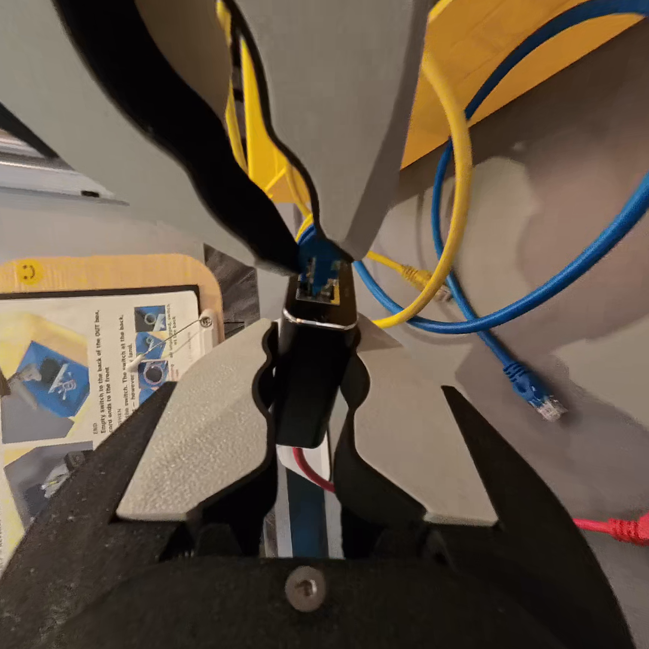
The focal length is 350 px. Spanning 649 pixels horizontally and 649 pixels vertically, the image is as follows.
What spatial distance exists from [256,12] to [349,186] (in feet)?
0.094

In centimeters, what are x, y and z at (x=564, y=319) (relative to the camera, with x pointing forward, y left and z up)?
(19.9, -13.3, 0.2)

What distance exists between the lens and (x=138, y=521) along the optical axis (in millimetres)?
58

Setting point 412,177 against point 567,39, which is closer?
point 567,39

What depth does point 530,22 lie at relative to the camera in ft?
0.527

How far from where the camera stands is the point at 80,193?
343.2cm

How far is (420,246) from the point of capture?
0.288 meters

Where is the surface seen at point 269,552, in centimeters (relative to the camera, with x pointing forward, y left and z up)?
(274.6, 46.2, -190.3)

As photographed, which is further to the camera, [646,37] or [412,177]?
[412,177]

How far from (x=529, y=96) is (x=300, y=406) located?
229mm

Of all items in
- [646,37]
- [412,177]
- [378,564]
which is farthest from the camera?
[412,177]

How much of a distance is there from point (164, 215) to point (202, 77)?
0.034 metres

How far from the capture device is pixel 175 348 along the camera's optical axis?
1.144 feet

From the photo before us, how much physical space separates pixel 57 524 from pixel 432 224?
0.259 metres

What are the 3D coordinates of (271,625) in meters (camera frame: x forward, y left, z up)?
(0.043, 0.007, -0.040)

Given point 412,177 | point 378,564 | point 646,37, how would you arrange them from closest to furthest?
point 378,564 < point 646,37 < point 412,177

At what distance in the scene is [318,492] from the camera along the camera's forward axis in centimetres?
43.7

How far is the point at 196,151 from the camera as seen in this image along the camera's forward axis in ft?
0.220

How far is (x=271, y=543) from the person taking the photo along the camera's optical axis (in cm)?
269.7

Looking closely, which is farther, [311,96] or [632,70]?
[632,70]

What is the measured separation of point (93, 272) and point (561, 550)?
1.351ft

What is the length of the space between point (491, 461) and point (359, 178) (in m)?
0.063

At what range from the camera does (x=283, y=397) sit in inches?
4.31
